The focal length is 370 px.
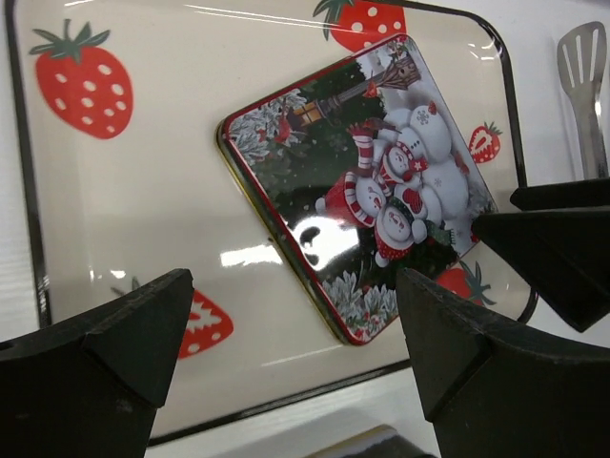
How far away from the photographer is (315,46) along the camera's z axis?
256 mm

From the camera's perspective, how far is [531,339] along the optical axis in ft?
0.24

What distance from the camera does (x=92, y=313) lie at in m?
0.10

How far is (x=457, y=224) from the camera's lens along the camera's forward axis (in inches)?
10.92

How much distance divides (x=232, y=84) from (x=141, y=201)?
9.1 centimetres

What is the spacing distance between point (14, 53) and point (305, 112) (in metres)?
0.15

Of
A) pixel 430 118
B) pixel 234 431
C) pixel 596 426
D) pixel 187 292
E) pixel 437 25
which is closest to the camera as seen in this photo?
pixel 596 426

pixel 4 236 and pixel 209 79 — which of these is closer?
pixel 4 236

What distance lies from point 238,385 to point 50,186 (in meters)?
0.15

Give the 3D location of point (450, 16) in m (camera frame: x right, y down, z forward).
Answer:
(0.116, -0.177, 0.300)

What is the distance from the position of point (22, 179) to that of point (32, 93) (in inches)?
1.76

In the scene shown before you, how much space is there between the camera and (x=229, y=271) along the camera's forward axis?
0.739 feet

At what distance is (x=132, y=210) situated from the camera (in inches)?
8.10

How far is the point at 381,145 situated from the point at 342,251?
0.257ft

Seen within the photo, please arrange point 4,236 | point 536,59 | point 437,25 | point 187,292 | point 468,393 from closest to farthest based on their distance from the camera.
point 468,393
point 187,292
point 4,236
point 437,25
point 536,59

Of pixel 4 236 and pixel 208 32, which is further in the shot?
pixel 208 32

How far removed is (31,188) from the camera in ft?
0.61

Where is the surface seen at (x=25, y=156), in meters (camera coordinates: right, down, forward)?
(-0.142, -0.039, 0.185)

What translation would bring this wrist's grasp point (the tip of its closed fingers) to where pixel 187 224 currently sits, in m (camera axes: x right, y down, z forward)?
(-0.064, -0.022, 0.068)

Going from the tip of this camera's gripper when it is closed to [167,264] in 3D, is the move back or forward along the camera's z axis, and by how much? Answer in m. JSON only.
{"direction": "forward", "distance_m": 0.062}

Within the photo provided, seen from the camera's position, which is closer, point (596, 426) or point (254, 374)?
point (596, 426)

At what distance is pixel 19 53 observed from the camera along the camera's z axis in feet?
0.61

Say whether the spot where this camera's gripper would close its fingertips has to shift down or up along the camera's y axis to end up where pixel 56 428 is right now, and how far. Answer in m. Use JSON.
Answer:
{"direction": "down", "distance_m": 0.021}

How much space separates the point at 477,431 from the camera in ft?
0.26

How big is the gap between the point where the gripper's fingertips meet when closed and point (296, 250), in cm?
7.9

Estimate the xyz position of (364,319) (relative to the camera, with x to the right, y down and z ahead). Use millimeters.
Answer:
(37, 55, 242)

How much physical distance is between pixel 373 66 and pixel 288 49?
0.194 ft
